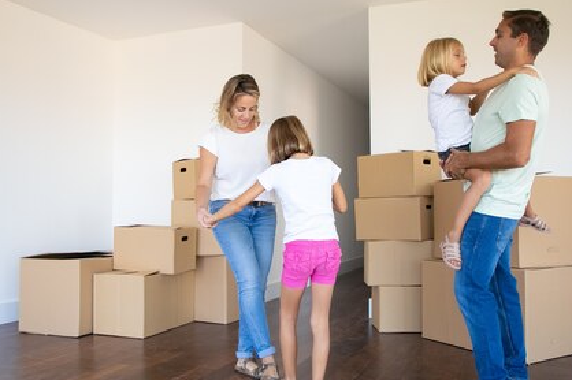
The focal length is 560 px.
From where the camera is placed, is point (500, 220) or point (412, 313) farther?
point (412, 313)

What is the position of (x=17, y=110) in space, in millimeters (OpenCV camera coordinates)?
(-1842, -549, 3858)

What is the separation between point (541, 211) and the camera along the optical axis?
258cm

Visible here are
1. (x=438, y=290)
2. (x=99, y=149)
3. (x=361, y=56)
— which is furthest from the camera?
(x=361, y=56)

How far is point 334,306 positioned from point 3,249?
2.34m

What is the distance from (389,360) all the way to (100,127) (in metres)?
3.07

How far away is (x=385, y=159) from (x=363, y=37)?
1.80 m

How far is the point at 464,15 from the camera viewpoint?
3.80 m

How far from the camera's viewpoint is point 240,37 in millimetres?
4305

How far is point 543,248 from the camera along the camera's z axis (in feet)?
8.56

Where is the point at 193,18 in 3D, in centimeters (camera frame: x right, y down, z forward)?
(-69, -129, 421)

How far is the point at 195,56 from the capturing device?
4447mm

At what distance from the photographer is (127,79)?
473cm

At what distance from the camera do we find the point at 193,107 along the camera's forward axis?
4421 mm

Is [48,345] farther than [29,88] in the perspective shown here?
No

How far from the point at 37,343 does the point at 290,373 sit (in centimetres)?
174

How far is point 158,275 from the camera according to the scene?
11.0ft

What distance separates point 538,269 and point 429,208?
0.81m

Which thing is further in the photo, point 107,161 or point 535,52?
point 107,161

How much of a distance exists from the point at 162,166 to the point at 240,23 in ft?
4.19

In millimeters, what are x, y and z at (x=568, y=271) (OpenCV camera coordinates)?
(1358, 391, 2708)

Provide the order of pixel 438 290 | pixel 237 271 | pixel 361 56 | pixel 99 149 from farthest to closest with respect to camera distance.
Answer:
pixel 361 56 → pixel 99 149 → pixel 438 290 → pixel 237 271

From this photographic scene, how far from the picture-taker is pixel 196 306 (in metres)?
3.73
